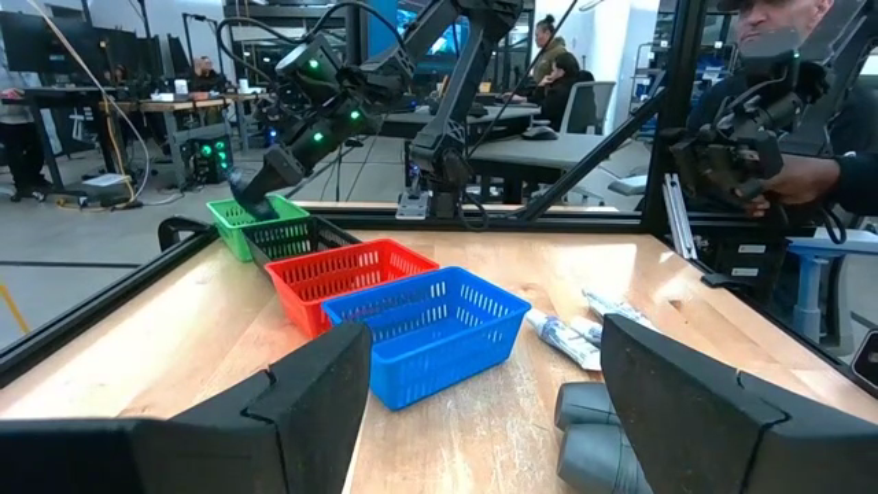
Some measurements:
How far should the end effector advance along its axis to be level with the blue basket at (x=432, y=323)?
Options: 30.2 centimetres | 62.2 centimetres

30.2 centimetres

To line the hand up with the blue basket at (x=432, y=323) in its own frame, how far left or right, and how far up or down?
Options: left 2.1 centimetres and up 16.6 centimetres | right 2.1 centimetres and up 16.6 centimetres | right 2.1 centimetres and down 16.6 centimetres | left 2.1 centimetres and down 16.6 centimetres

left 2.1 centimetres and down 16.6 centimetres

